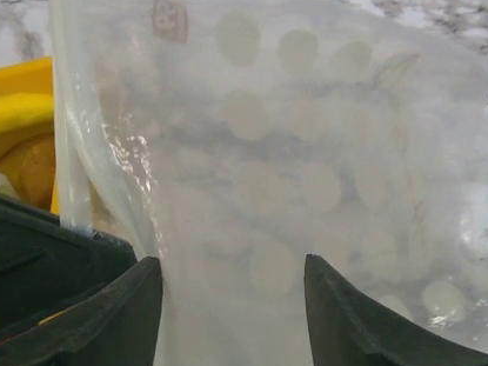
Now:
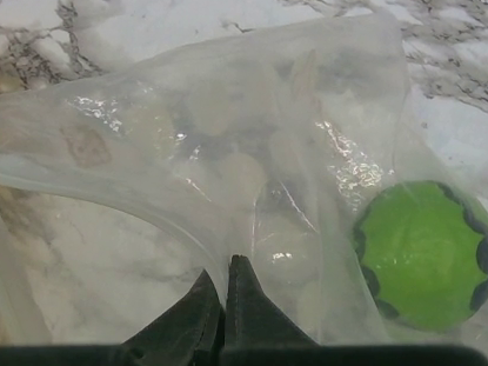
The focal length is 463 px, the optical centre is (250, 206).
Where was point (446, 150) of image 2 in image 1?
[472, 144]
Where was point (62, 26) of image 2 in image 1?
[155, 66]
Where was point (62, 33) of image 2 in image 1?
[155, 71]
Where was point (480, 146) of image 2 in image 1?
out of view
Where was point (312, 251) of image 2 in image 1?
[353, 235]
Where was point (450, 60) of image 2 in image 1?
[474, 70]
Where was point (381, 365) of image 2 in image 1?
on the gripper
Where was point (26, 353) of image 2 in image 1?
on the gripper
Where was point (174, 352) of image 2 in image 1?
on the gripper
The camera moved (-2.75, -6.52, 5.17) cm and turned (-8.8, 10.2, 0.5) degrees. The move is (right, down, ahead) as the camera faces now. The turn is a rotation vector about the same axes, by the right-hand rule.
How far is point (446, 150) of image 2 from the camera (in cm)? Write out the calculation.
In image 1: (472, 144)
Lens distortion: small
Without the rotation = (472, 144) rotated by (8.8, -10.2, -0.5) degrees = (382, 74)
Shift in y = 74 - 150 = -76 px
Pixels from centre = 74 - 206 = -132 px
Depth = (focal length * move down - pixels from centre * move ahead) / shift = (463 * (-6.52) - (-132) * 5.17) / (-76) = (-3018.76 - (-682.44)) / (-76) = -2336.32 / (-76) = 30.7 cm
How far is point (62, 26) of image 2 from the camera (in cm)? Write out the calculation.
In image 1: (155, 66)
Lens distortion: small
Without the rotation = (155, 66) rotated by (8.8, -10.2, -0.5) degrees = (54, -26)
Shift in y = -26 - 26 = -52 px
Pixels from centre = -26 - 206 = -232 px
Depth = (focal length * move down - pixels from centre * move ahead) / shift = (463 * (-6.52) - (-232) * 5.17) / (-52) = (-3018.76 - (-1199.44)) / (-52) = -1819.32 / (-52) = 35.0 cm
